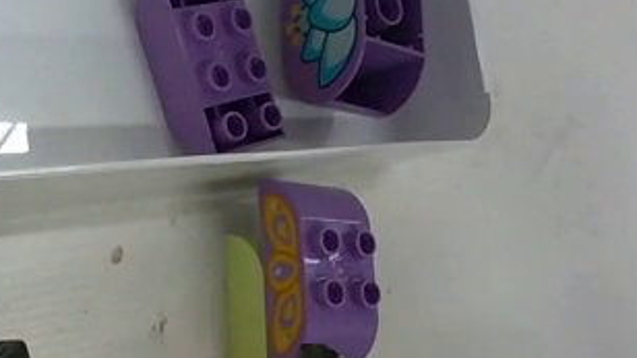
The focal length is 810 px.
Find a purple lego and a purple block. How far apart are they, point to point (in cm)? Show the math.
Purple lego: pixel (193, 17), depth ~ 24.5 cm
Purple block: pixel (317, 241), depth ~ 24.4 cm
Gap in the image plane ~ 7.7 cm
Depth gap = 24.5 - 24.4 = 0.1 cm
Total distance = sqrt(gap in the image plane**2 + depth gap**2) = sqrt(7.7**2 + 0.1**2) = 7.7 cm
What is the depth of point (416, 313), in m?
0.328
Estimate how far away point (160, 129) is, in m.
0.262
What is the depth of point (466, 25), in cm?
29.8
